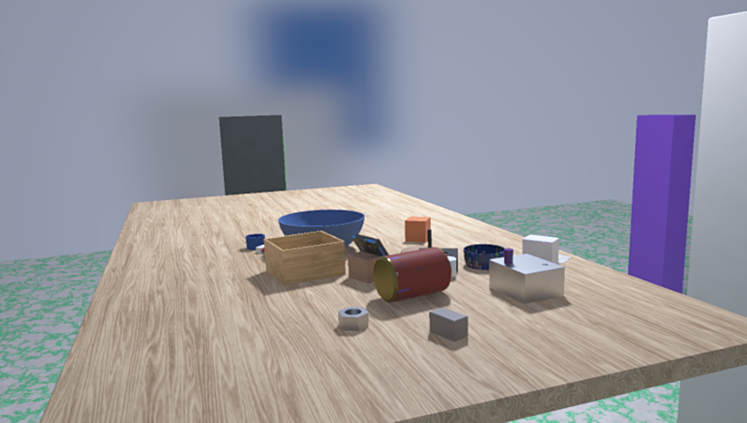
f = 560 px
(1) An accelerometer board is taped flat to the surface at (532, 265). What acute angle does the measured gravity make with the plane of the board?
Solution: 90°
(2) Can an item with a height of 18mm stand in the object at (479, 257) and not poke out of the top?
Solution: Yes
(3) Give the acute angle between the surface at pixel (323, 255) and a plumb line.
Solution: 0°
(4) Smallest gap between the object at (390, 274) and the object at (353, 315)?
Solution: 67mm
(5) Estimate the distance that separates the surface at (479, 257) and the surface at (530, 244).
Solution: 104mm
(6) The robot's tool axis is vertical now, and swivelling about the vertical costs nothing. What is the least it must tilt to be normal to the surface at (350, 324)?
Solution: 90°
